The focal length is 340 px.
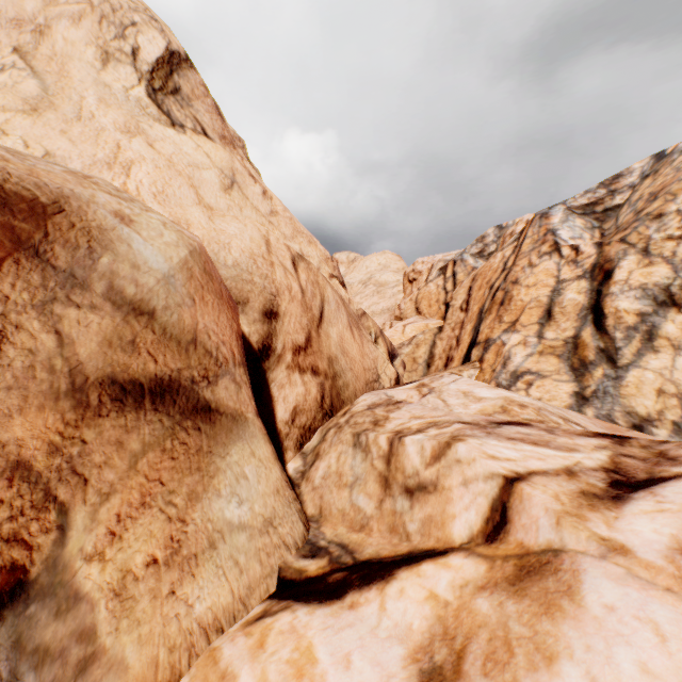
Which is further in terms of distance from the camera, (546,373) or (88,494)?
(546,373)

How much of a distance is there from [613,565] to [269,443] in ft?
12.5

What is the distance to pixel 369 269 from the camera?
2101 inches

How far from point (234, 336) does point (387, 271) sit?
4481cm

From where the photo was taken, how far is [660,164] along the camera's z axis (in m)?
14.5

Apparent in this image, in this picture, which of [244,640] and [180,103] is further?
[180,103]

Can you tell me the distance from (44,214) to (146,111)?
646cm

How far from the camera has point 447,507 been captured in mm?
3469

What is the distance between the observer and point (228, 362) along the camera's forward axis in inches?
182

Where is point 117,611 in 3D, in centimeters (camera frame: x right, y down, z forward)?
(-174, 210, 266)

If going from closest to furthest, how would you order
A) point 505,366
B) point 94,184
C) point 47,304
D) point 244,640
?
point 244,640, point 47,304, point 94,184, point 505,366

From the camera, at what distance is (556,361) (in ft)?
40.8

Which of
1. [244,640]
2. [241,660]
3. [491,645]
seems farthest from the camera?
[244,640]

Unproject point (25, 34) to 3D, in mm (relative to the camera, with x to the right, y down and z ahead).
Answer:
(-6913, -6703, 7461)

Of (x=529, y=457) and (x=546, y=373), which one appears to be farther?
(x=546, y=373)

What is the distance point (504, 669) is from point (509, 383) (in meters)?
12.5

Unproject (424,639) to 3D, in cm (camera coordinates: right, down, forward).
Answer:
(58, 207, 237)

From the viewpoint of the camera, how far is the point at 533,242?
16359 millimetres

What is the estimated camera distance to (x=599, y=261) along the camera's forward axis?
12.5 metres

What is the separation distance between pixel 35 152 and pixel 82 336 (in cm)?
488

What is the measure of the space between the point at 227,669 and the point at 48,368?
9.45 feet

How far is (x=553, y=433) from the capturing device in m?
4.06

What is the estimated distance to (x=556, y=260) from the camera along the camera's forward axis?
1431 centimetres
